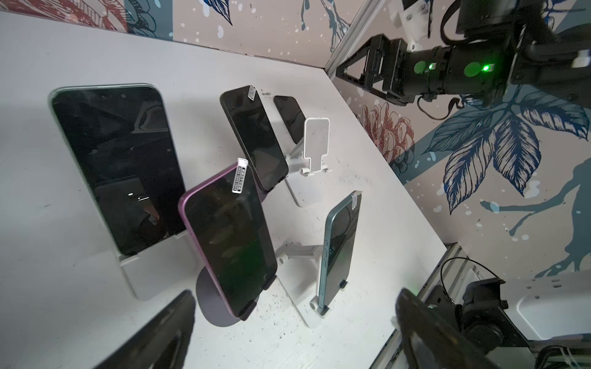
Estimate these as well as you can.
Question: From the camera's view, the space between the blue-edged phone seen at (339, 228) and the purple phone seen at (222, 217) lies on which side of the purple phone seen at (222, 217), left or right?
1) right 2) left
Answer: 1) right

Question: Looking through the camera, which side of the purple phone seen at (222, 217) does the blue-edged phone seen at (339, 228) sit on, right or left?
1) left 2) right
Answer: 2) right

